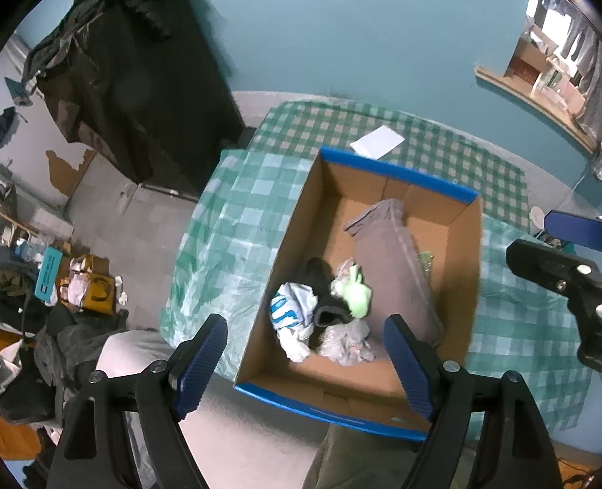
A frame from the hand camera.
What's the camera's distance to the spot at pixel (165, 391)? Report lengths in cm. 6.0 cm.
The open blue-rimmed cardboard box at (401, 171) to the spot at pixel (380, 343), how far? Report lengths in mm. 220 mm.
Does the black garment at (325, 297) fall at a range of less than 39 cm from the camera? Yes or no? Yes.
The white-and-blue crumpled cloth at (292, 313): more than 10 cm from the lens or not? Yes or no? Yes.
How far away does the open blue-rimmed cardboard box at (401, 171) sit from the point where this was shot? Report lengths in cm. 27.4 cm.
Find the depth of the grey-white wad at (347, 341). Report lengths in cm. 28.4 cm.
